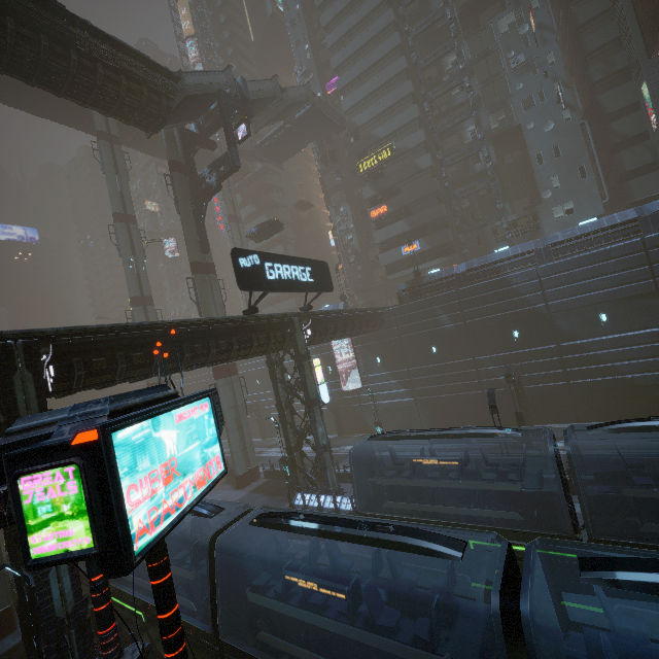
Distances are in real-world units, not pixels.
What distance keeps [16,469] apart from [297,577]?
6.81 metres

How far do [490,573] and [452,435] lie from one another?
190 inches

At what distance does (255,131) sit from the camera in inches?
1446

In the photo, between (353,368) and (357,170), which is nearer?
(353,368)

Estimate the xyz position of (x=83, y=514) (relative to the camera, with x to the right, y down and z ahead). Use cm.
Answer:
(-252, 190, 339)

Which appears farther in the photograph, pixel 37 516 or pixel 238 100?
pixel 238 100

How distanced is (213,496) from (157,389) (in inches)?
1017

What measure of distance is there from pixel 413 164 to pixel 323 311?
26.7 m

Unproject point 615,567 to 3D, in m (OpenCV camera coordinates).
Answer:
(4.65, 3.88, 5.36)

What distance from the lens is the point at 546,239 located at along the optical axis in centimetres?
2506

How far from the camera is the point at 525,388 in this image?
25.9 metres

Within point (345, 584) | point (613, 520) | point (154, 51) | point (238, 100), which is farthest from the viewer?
point (154, 51)

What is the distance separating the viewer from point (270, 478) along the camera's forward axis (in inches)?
1086

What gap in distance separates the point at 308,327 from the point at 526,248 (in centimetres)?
1813

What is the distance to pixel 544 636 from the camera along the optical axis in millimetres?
5840

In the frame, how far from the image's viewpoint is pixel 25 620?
11.0 m

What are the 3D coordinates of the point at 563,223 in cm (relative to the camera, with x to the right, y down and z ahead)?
(2402, -1082, 3378)

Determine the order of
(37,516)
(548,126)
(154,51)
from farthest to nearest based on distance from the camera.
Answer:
1. (154,51)
2. (548,126)
3. (37,516)

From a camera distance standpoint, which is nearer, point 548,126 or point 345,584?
point 345,584

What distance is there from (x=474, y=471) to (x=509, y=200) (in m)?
37.8

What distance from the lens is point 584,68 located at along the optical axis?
34.8 meters

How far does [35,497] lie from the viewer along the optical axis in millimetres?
3436

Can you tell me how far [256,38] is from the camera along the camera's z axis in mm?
57938
